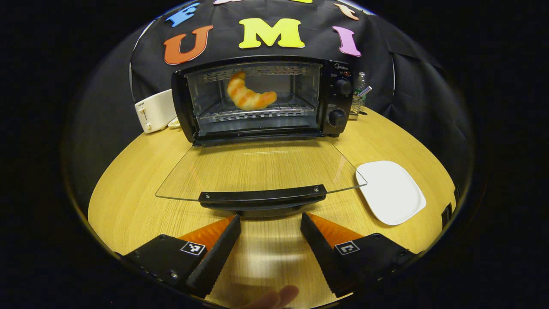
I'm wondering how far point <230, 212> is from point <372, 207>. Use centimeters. Straight line: 17.2 cm.
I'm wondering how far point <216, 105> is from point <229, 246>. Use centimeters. Straight line: 36.1 cm.
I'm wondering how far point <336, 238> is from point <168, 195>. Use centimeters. Straight line: 22.8 cm.
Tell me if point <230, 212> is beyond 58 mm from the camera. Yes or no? yes
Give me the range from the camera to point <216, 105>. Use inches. It's roughly 12.9 in from the lens.
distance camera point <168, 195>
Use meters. Close to 0.162 m.
